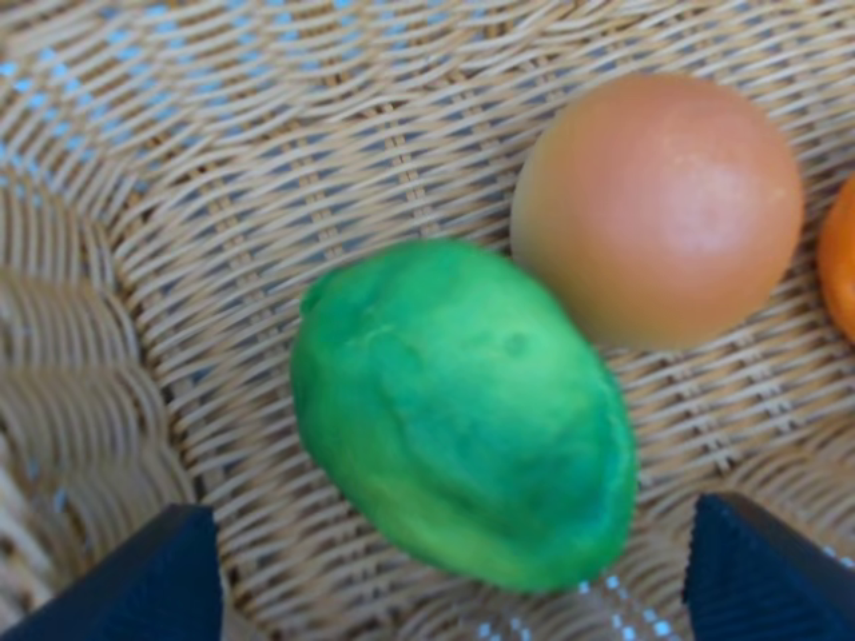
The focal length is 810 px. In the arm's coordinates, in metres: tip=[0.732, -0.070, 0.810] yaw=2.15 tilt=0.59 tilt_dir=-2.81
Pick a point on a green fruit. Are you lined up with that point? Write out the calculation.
Green fruit: at (462, 414)
Where the gripper would land: (435, 515)
Error right in the image ≈ 0.005 m
Error up in the image ≈ 0.017 m
Image right, in the arm's axes = (cos(yaw), sin(yaw)) = (cos(2.15), sin(2.15)) = (-0.547, 0.837)
Image up, in the arm's axes = (-sin(yaw), cos(yaw)) = (-0.837, -0.547)
Move = error right × image right + error up × image up = 0.005 × (-0.547, 0.837) + 0.017 × (-0.837, -0.547) = (-0.017, -0.005) m
Goal = tip + move = (0.732, -0.070) + (-0.017, -0.005) = (0.715, -0.075) m
Length of the move = √((-0.017)² + (-0.005)²) = 0.018 m
Lined up (within 0.02 m)? 0.018 < 0.02, so yes
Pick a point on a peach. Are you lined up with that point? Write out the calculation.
Peach: at (657, 207)
Where the gripper would land: (435, 515)
Error right in the image ≈ 0.050 m
Error up in the image ≈ 0.062 m
Image right, in the arm's axes = (cos(yaw), sin(yaw)) = (cos(2.15), sin(2.15)) = (-0.547, 0.837)
Image up, in the arm's axes = (-sin(yaw), cos(yaw)) = (-0.837, -0.547)
Move = error right × image right + error up × image up = 0.050 × (-0.547, 0.837) + 0.062 × (-0.837, -0.547) = (-0.079, 0.008) m
Goal = tip + move = (0.732, -0.070) + (-0.079, 0.008) = (0.653, -0.062) m
Length of the move = √((-0.079)² + 0.008²) = 0.079 m
Lined up (within 0.02 m)? 0.079 ≥ 0.02, so no
